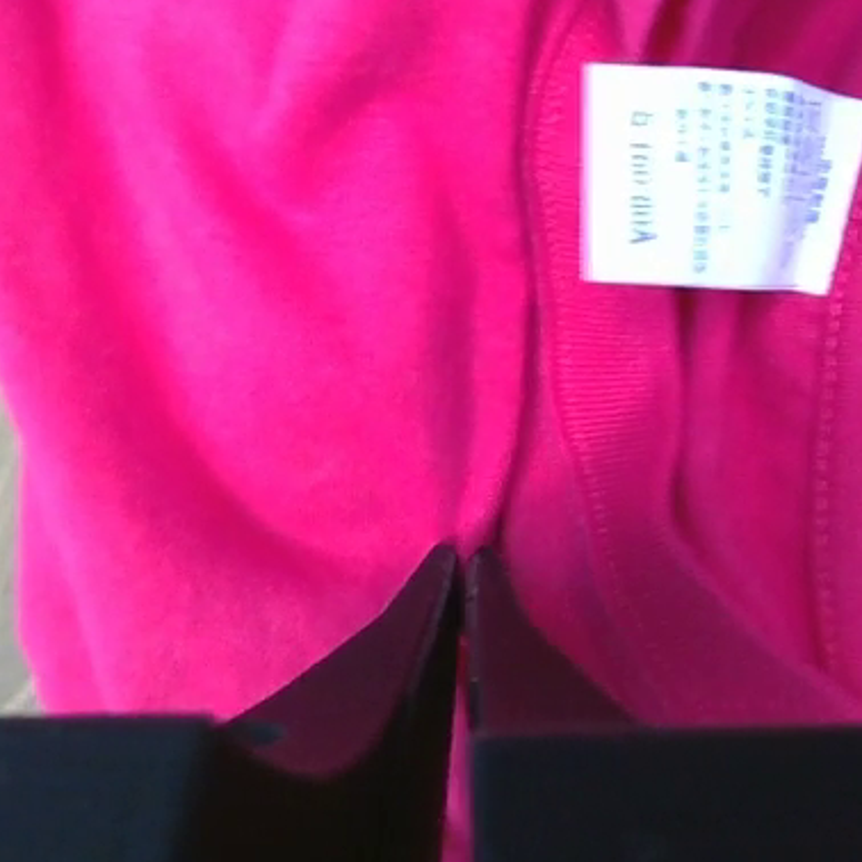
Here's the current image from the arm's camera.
> Is the claim 'the white tag at column 717, row 172 is not on the right side of the photo' correct?
no
> To slide the cloth at column 256, row 142 toward the centre of the photo, which side of it should you push on, left or right?
left
